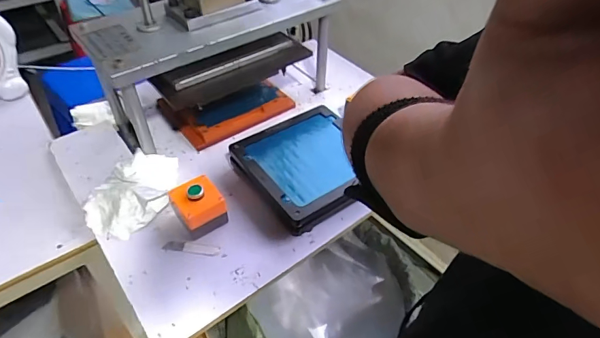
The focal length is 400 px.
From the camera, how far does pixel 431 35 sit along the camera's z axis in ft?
3.886

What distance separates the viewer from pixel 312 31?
1.136 meters

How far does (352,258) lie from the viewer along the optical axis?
1.033 metres

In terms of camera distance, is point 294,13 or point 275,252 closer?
point 275,252

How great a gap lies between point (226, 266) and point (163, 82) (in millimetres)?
344

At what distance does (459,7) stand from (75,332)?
4.408 feet

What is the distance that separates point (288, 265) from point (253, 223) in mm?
105

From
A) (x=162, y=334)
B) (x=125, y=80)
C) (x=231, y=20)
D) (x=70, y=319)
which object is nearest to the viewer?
(x=162, y=334)

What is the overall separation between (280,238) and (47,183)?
473 millimetres

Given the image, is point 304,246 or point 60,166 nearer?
point 304,246

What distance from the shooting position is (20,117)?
36.59 inches

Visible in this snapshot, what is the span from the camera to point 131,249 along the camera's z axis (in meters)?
0.664

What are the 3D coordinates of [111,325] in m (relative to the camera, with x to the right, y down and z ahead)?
(-0.508, 0.421, 1.078)

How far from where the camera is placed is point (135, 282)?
0.613 m

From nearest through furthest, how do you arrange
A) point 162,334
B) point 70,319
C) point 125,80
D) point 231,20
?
point 162,334 < point 125,80 < point 231,20 < point 70,319

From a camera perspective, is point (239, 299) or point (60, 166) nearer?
point (239, 299)

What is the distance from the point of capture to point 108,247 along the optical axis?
66.1cm

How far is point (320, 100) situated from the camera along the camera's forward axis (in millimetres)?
968

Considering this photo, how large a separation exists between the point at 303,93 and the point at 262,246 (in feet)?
1.481

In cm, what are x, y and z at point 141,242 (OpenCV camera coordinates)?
(-26.6, 12.4, 67.4)

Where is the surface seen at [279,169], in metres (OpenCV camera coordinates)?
(-0.037, 0.001, 0.722)

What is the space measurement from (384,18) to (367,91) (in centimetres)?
94.6

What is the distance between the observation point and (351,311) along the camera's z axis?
3.020ft
